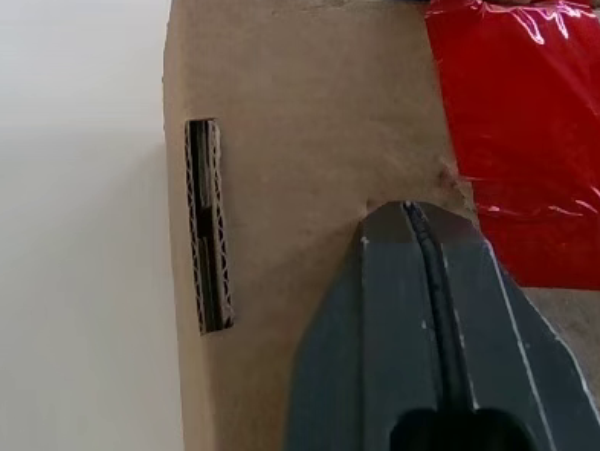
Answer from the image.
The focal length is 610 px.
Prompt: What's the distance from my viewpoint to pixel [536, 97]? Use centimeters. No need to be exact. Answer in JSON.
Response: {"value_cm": 11}

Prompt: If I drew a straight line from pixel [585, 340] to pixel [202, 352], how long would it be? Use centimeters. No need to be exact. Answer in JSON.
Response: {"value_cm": 6}

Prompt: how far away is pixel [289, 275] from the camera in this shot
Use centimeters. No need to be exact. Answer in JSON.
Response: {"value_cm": 9}

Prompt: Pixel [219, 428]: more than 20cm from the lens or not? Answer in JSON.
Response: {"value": false}

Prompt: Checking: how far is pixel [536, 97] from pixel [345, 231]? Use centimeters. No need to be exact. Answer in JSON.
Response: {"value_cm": 5}

